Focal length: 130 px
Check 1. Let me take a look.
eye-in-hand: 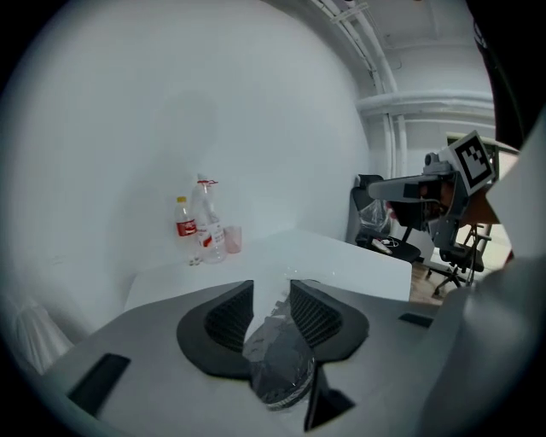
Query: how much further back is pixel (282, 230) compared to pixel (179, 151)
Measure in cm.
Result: Pixel (282, 230) is 37.1 cm farther back.
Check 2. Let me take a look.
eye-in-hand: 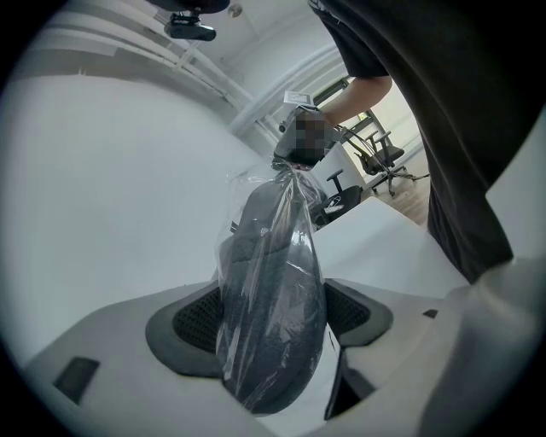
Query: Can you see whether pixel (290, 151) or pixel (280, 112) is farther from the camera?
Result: Pixel (280, 112) is further away.
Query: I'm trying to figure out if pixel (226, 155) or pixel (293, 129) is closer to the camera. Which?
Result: Pixel (293, 129).
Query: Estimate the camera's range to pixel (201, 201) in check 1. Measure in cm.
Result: Somewhere near 40.6 cm.
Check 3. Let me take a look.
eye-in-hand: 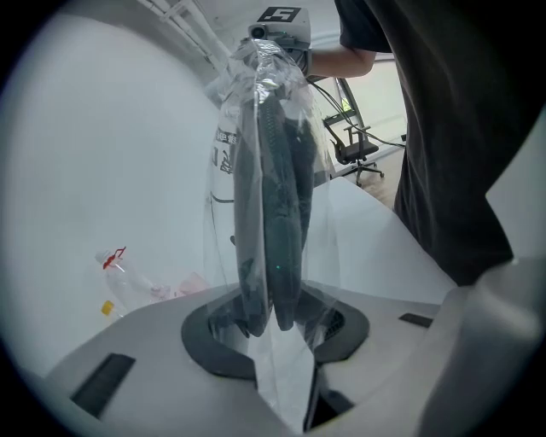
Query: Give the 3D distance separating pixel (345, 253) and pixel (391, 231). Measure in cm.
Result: I get 11.8 cm.
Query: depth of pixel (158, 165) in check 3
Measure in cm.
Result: Estimated at 35.8 cm.
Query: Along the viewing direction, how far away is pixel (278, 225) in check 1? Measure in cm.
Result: Roughly 68.2 cm from the viewpoint.
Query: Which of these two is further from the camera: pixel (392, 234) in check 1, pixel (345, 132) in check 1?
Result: Pixel (392, 234) in check 1, I'd say.
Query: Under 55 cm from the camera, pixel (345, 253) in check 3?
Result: Yep
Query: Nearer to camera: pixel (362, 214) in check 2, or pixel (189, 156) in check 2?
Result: It's pixel (362, 214) in check 2.
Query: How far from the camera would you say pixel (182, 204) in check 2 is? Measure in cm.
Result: 43.5 cm from the camera.
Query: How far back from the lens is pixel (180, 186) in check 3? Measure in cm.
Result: Its depth is about 43.6 cm.
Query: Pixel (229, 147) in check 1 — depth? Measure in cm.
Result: Around 44.0 cm.
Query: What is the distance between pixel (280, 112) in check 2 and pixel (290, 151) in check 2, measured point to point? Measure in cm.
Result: Looks like 223.7 cm.
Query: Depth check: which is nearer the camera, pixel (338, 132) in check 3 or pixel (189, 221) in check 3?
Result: Pixel (189, 221) in check 3, by the look of it.
